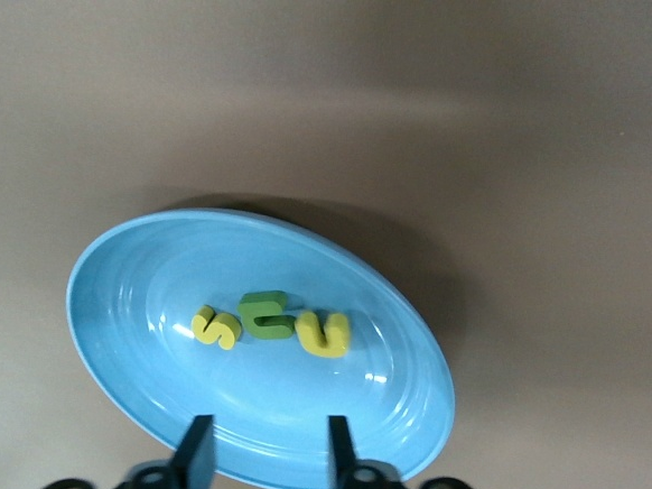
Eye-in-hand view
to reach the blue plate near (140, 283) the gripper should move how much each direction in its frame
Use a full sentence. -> To land the fingertips on the blue plate, translate the gripper 6.7 centimeters left, 5.3 centimeters up and 5.6 centimeters forward.
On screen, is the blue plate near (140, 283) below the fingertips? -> No.
